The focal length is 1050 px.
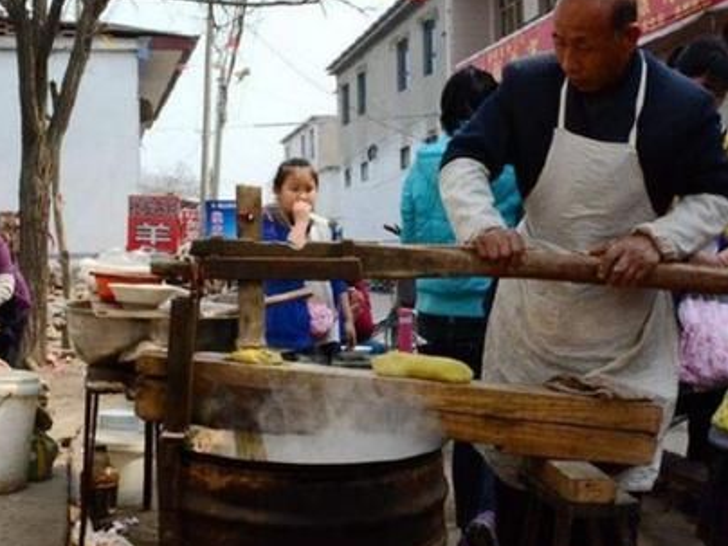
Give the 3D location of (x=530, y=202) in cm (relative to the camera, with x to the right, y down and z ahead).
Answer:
(53, -22, 331)

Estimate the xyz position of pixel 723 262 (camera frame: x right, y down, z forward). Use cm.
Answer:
(109, -3, 318)

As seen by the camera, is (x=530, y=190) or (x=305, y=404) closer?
(x=305, y=404)

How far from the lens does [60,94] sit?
12.3 metres

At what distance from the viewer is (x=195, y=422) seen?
283 cm

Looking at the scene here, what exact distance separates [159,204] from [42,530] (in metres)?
11.5

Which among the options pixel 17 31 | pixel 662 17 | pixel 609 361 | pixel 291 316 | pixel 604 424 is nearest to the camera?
pixel 604 424

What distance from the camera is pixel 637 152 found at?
3.07 meters

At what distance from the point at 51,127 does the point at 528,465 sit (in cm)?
995

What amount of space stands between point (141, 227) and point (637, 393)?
1371 cm

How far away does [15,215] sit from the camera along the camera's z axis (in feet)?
56.1

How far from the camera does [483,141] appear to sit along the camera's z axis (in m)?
3.21

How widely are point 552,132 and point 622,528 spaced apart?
3.91 ft

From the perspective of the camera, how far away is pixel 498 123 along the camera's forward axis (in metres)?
3.24

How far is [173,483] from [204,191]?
76.1ft

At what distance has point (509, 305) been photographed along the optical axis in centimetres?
341

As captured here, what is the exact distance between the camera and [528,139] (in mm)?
3228

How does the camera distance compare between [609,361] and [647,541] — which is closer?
[609,361]

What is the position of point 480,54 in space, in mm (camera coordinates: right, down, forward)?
(2755, -5170, 24804)

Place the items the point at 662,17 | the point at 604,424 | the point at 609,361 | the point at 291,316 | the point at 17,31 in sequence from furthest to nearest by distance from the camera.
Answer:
the point at 662,17 > the point at 17,31 > the point at 291,316 > the point at 609,361 > the point at 604,424

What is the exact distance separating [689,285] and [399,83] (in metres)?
30.6

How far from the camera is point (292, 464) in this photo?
2.68m

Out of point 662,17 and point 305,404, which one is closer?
point 305,404
